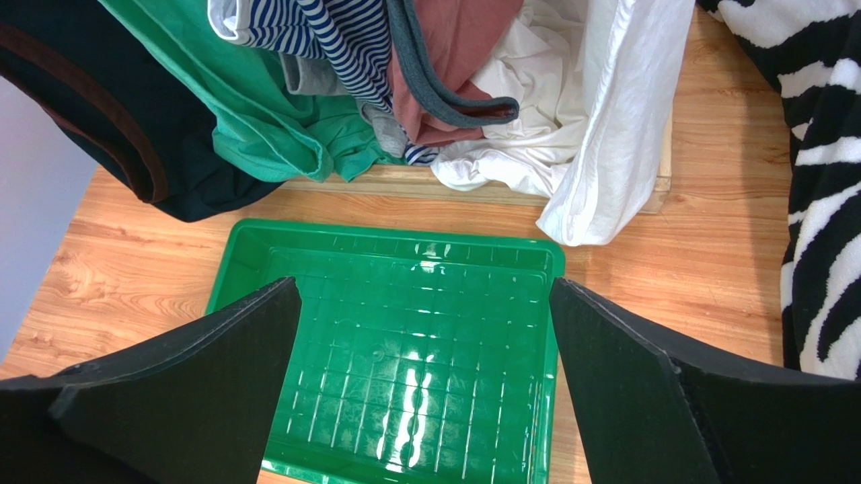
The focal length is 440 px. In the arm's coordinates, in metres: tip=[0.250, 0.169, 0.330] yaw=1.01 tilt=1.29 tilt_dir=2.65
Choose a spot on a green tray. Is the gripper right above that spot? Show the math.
Green tray: at (384, 232)
Going straight down, the gripper lands at: (506, 377)
Error right in the image ≈ -0.110 m
Error up in the image ≈ 0.143 m
Image right, in the arm's axes = (cos(yaw), sin(yaw)) = (cos(1.01), sin(1.01)) = (0.532, 0.847)
Image up, in the arm's axes = (-sin(yaw), cos(yaw)) = (-0.847, 0.532)
Move = error right × image right + error up × image up = -0.110 × (0.532, 0.847) + 0.143 × (-0.847, 0.532) = (-0.180, -0.017) m
Target = tip + move = (0.250, 0.169) + (-0.180, -0.017) = (0.070, 0.152) m
Distance to move = √((-0.180)² + (-0.017)²) = 0.181 m
Lined up (within 0.02 m)? 0.181 ≥ 0.02, so no
